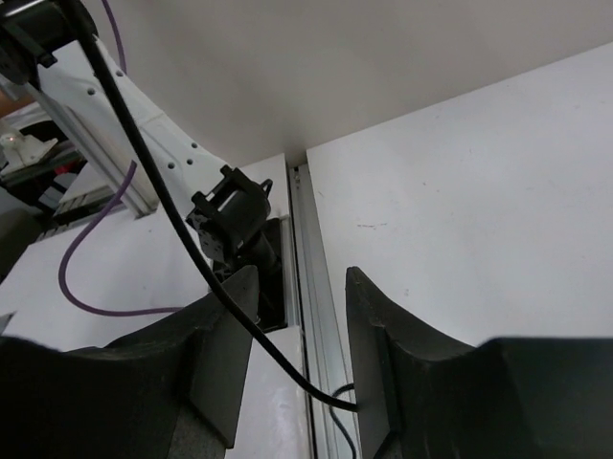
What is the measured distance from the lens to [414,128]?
2.133 ft

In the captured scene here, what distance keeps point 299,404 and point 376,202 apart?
0.969ft

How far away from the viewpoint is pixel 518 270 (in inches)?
15.26

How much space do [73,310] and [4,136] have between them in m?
0.900

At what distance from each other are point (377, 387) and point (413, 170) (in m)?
0.527

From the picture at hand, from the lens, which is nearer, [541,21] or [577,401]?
[577,401]

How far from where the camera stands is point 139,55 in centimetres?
58.8

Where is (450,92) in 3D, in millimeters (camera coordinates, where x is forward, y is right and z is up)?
(679, 246, 245)

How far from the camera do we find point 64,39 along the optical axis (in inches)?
14.27

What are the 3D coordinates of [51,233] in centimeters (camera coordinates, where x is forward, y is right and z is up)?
(82.4, -58.5, -1.6)

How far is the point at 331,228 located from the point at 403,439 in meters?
0.473

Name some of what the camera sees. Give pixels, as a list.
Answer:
- cable (197, 254)

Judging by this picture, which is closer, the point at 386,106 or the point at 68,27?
the point at 68,27

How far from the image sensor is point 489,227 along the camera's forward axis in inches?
17.35

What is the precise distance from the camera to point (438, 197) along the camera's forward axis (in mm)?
506

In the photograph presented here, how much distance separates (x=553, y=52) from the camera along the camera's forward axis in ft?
2.138

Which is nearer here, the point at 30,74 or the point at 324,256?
the point at 30,74

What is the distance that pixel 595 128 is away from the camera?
1.650 feet
